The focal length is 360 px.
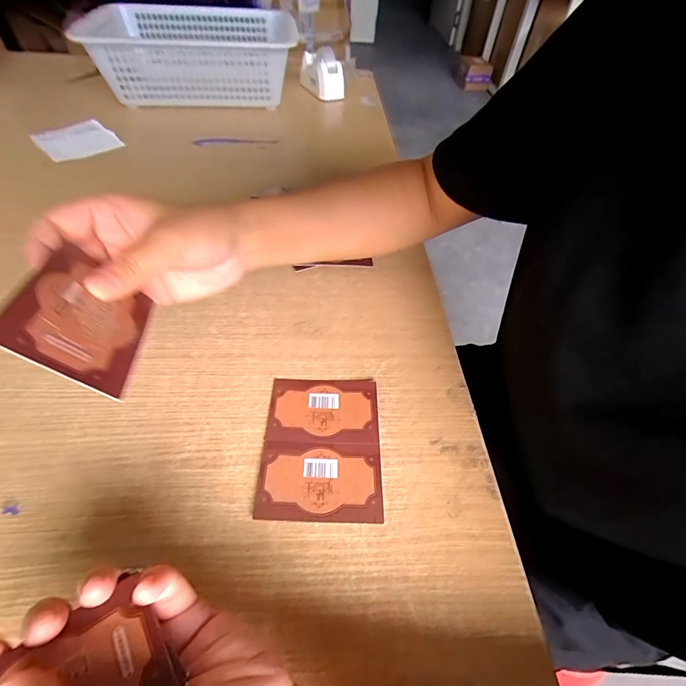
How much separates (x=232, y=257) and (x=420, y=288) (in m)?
0.21

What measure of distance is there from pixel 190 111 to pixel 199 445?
671 millimetres

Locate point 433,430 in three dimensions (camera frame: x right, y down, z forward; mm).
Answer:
(70, 67, 279)

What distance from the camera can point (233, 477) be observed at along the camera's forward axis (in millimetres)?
246

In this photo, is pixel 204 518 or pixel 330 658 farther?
pixel 204 518

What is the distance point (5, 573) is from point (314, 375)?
0.725ft

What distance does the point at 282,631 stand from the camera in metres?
0.19

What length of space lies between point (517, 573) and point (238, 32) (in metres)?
0.98

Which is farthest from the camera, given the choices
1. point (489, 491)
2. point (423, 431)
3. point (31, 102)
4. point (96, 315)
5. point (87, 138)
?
point (31, 102)

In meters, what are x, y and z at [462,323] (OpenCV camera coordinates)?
(0.490, -0.079, 1.497)

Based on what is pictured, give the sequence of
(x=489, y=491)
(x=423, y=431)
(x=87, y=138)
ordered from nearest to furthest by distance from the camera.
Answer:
(x=489, y=491)
(x=423, y=431)
(x=87, y=138)

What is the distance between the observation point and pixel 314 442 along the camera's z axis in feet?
0.87

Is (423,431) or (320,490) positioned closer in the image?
(320,490)

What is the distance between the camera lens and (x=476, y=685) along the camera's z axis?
0.601ft

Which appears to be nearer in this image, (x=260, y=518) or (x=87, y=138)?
(x=260, y=518)

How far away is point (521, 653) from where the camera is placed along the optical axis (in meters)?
0.19

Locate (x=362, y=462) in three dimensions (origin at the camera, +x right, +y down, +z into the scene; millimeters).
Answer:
(14, 85, 257)

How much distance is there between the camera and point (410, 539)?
228mm

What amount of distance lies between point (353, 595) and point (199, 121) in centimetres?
79.5

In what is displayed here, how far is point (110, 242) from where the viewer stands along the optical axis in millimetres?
218

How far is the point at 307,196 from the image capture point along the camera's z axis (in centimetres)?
27.6

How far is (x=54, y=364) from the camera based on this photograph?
14.8 cm

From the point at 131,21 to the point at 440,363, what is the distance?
936 mm
